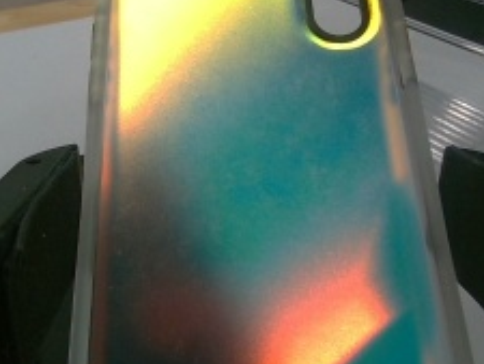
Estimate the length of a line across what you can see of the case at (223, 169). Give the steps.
Real size ≈ 6.6 cm
Edges: (87, 169), (431, 169)
Size in the image = 431 − 87 = 344 px
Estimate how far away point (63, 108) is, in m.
0.296
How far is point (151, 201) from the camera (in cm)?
8.9
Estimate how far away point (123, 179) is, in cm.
9.0
